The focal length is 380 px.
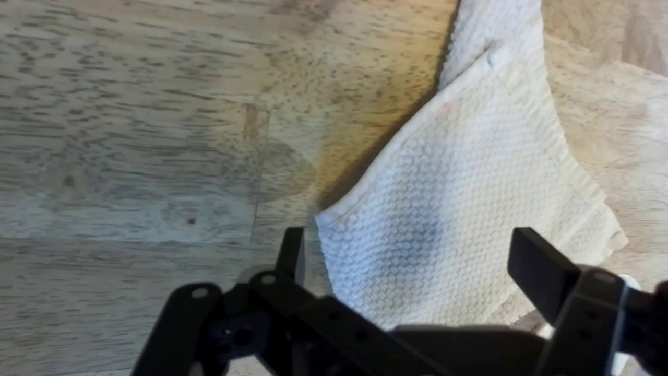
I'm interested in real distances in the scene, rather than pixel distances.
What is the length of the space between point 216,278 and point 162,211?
0.135 feet

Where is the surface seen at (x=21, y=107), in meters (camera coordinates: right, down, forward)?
(-0.109, -0.029, 0.132)

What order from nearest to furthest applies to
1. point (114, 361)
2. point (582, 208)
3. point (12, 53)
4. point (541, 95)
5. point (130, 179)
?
point (12, 53) < point (130, 179) < point (114, 361) < point (541, 95) < point (582, 208)

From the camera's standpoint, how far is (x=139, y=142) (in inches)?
5.87

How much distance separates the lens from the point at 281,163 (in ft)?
0.567

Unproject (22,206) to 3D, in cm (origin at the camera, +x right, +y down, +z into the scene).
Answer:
(-11.6, 0.6, 14.2)

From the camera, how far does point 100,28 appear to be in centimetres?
13.3

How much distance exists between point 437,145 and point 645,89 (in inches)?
6.36

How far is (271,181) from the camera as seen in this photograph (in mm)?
174

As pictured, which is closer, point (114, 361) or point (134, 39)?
point (134, 39)

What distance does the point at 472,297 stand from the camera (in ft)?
0.752

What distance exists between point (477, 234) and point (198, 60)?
16.8 centimetres

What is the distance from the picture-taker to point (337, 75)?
0.554 feet

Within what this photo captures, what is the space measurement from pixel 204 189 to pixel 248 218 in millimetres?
24

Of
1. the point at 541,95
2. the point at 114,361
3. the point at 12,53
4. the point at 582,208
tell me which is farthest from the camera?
the point at 582,208

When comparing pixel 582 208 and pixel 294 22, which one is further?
pixel 582 208

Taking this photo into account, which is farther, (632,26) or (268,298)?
(632,26)

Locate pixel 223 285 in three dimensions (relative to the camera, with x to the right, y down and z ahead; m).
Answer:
(-0.054, 0.045, 0.182)

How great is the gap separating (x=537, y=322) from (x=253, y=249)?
20.2 cm

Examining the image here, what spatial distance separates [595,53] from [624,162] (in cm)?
8.7

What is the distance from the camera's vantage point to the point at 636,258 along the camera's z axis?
0.304m

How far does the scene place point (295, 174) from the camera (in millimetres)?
177

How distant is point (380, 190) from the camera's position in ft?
0.622
